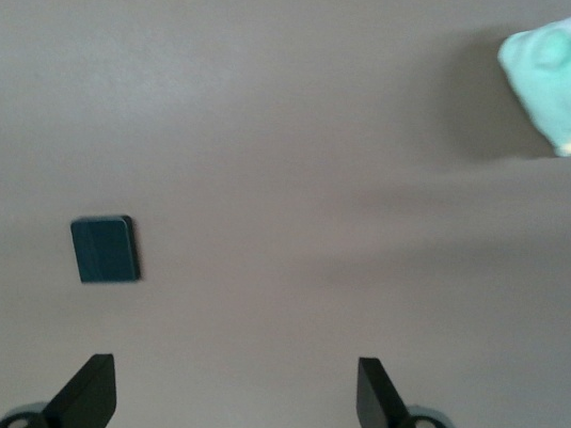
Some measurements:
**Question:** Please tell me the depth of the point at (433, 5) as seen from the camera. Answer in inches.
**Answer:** 16.7 in

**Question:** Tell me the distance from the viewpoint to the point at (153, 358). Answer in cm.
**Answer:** 53.7 cm

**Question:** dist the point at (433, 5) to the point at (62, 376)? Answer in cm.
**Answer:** 64.5 cm

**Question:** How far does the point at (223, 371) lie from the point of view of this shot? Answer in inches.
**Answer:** 21.2 in

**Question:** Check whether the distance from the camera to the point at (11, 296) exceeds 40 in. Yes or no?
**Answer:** no

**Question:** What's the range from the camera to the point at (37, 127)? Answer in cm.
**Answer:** 47.2 cm

